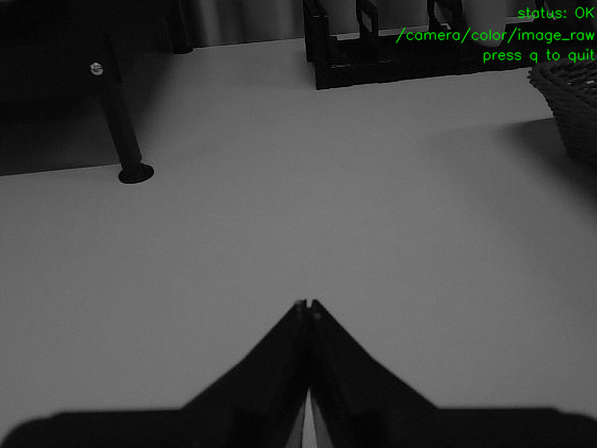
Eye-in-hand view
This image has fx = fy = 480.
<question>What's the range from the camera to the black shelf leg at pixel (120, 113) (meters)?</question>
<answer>About 0.364 m.</answer>
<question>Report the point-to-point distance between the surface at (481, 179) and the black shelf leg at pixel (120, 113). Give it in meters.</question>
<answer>About 0.277 m.</answer>
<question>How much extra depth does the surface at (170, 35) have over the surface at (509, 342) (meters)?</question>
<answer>About 0.452 m.</answer>
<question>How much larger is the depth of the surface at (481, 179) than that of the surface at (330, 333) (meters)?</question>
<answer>About 0.258 m.</answer>
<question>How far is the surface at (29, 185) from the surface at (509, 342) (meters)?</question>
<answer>About 0.378 m.</answer>
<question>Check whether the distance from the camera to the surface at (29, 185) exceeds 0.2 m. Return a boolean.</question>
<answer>True</answer>
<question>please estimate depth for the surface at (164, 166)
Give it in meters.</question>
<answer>About 0.419 m.</answer>
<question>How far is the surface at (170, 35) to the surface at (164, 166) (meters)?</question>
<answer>About 0.359 m.</answer>
